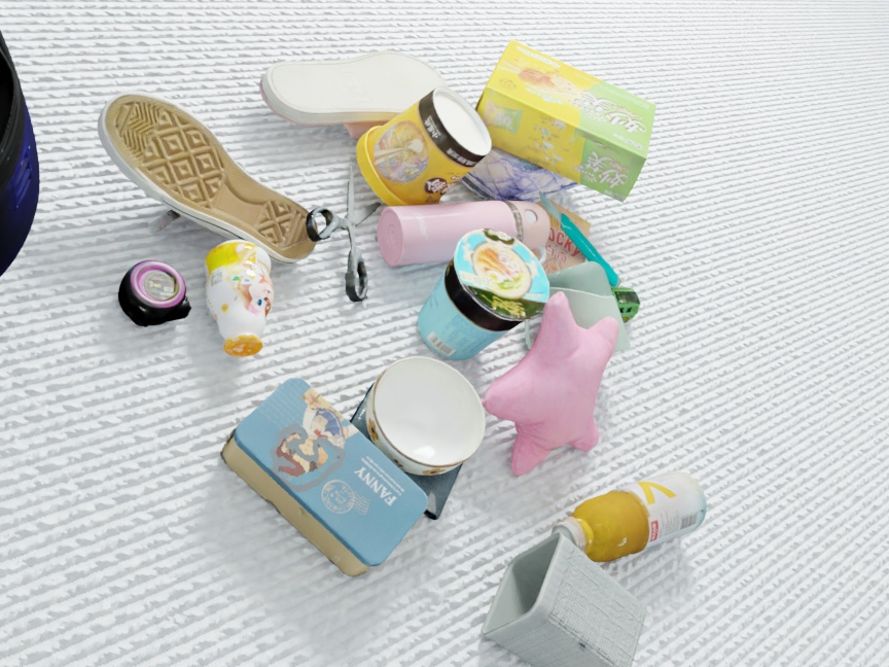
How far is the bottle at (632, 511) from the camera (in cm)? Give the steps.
Opposite edges: (570, 539), (703, 491)
True span across the view ≈ 14.5 cm
Span in pixels = √((703 - 570)² + (539 - 491)²) = 141 px
Focal length ≈ 940 px
Distance = focal length · true span / span in pixels = 940 · 14.5 / 141 = 96.7 cm
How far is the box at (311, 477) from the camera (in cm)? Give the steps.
Opposite edges: (254, 409), (399, 543)
True span across the view ≈ 17.3 cm
Span in pixels = √((399 - 254)² + (543 - 409)²) = 197 px
Distance = focal length · true span / span in pixels = 940 · 17.3 / 197 = 82.5 cm
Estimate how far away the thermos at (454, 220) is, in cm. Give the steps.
Opposite edges: (376, 237), (550, 221)
True span across the view ≈ 19.8 cm
Span in pixels = √((550 - 376)² + (237 - 221)²) = 175 px
Distance = focal length · true span / span in pixels = 940 · 19.8 / 175 = 106.4 cm
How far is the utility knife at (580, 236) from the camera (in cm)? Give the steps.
Opposite edges: (539, 193), (617, 287)
True span across the view ≈ 15.0 cm
Span in pixels = √((617 - 539)² + (287 - 193)²) = 122 px
Distance = focal length · true span / span in pixels = 940 · 15.0 / 122 = 115.6 cm
